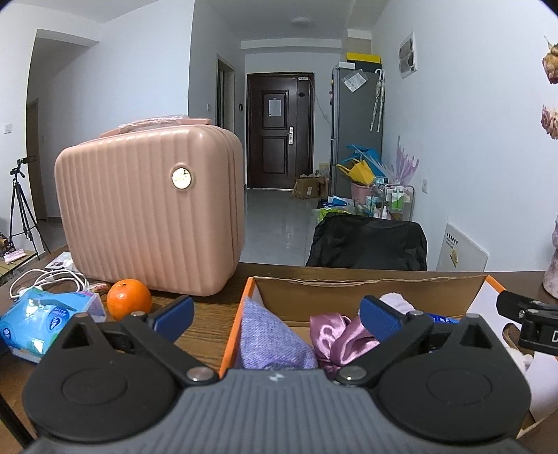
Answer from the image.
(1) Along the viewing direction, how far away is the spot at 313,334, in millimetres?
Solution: 238 mm
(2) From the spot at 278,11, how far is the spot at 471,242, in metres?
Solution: 3.353 m
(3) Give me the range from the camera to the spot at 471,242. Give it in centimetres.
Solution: 96.3 cm
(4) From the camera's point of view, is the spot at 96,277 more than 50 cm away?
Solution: No
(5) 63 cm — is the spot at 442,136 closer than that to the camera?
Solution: No
